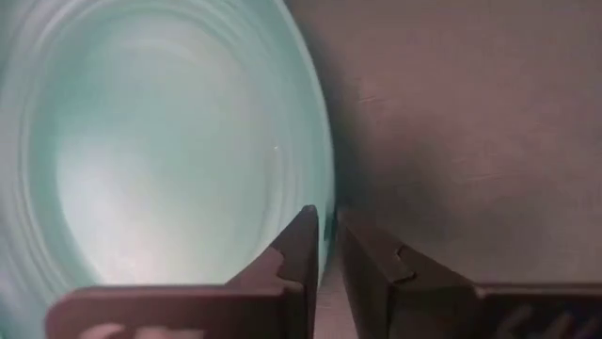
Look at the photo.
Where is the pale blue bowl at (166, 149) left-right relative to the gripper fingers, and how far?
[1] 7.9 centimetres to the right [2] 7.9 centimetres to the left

[2] 7.9 centimetres to the left

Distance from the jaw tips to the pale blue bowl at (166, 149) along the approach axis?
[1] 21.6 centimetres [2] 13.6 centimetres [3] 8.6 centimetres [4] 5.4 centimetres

[4] 5.4 centimetres

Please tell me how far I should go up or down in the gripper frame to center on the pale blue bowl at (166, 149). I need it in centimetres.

1.0 centimetres up

